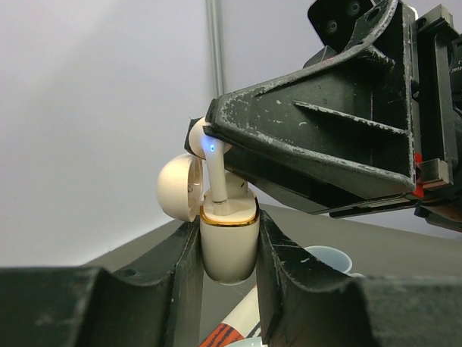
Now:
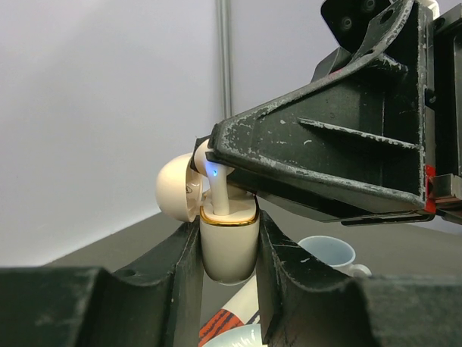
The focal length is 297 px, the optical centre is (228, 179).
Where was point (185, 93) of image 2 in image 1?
[180, 109]
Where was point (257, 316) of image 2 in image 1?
[257, 327]
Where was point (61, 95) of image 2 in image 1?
[58, 115]
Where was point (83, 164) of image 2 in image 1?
[80, 181]
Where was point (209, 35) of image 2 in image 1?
[202, 52]
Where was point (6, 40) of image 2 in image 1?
[3, 64]
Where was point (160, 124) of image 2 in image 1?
[156, 140]
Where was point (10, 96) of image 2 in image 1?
[7, 118]
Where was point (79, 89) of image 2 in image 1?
[75, 109]
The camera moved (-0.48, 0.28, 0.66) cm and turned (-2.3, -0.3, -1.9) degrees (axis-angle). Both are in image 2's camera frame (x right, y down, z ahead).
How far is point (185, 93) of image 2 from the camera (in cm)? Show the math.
In image 1: (180, 109)
Lens distortion: small
Without the rotation = (180, 109) rotated by (2.3, 0.3, 1.9) degrees = (184, 95)
Shift in y = 95 − 93 = 2 px, too small to triangulate
Estimated depth ≈ 88.6 cm
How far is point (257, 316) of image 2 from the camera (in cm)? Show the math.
In image 1: (257, 327)
Lens distortion: small
Without the rotation = (257, 327) rotated by (2.3, 0.3, 1.9) degrees = (253, 313)
Shift in x = 253 − 257 = -4 px, too small to triangulate
Estimated depth ≈ 44.6 cm
